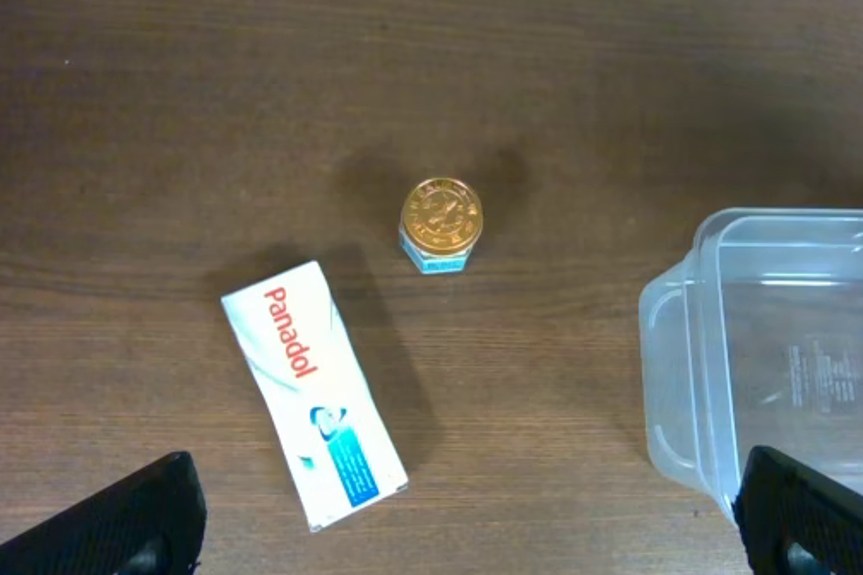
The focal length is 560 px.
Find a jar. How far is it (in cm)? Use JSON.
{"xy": [442, 223], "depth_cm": 27.1}
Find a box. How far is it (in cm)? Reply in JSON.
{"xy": [312, 394], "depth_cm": 26.5}
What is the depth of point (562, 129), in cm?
34.6
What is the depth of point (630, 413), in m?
0.311
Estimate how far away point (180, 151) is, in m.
0.319
